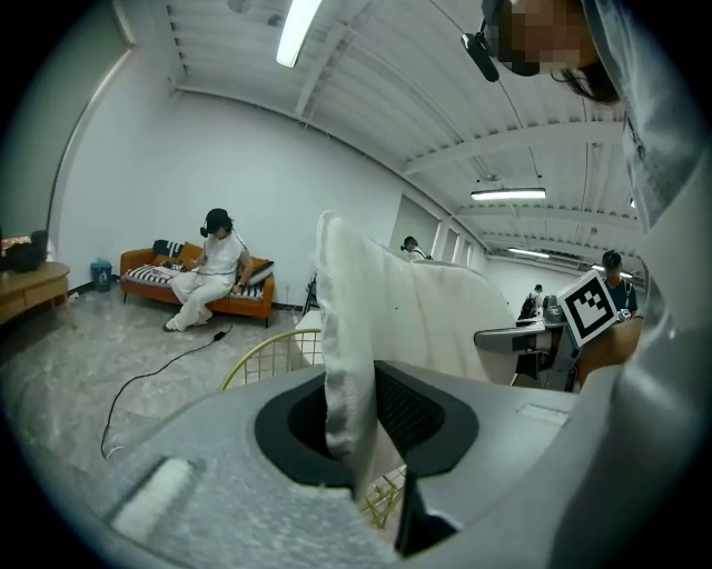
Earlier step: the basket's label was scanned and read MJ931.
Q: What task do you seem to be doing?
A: Handling a piece of white fabric at a wire basket
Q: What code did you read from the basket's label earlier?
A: MJ931
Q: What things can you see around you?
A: White fabric, gripper jaws, wire basket, sofa, people, black-and-white marker, ceiling lights
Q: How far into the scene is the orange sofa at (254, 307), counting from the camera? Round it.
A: Its depth is about 1.5m.
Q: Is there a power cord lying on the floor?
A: Yes, a black cord is lying on the floor.
